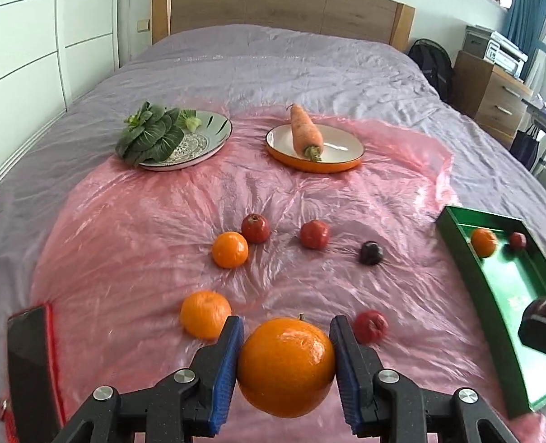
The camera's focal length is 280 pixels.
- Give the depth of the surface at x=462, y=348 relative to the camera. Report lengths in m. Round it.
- 0.21 metres.
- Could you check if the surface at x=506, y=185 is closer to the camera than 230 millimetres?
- No.
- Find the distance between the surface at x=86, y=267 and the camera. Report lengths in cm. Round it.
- 25 centimetres.
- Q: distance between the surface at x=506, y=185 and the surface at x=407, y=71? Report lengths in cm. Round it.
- 95 centimetres.
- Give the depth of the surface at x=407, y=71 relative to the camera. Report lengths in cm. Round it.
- 116 centimetres.
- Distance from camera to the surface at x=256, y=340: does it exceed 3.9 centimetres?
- Yes.
